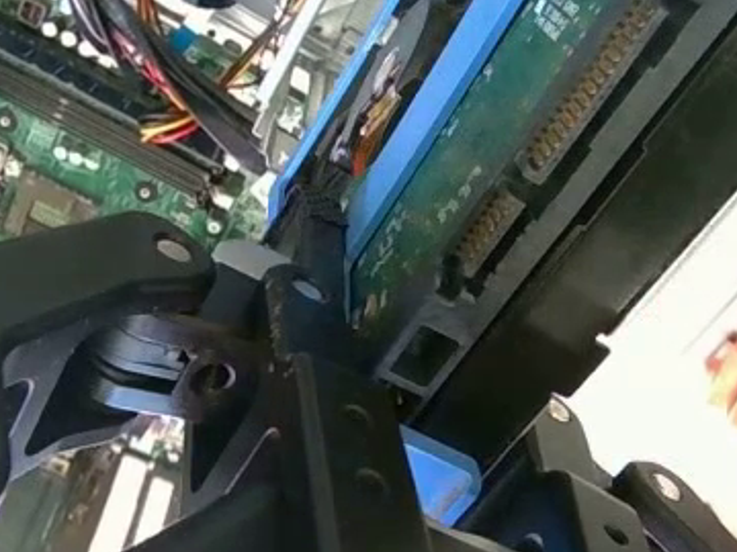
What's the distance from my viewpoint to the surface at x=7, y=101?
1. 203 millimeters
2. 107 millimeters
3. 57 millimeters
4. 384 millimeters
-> 4.
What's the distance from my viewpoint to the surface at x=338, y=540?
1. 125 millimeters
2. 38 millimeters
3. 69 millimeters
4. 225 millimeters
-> 3.
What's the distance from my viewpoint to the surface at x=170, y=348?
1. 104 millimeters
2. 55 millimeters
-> 1.
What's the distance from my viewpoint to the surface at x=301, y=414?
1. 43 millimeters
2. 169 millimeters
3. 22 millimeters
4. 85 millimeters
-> 4.
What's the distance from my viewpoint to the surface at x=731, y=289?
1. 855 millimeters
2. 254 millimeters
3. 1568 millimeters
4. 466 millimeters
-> 4.
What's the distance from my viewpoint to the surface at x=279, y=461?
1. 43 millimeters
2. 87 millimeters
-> 2.
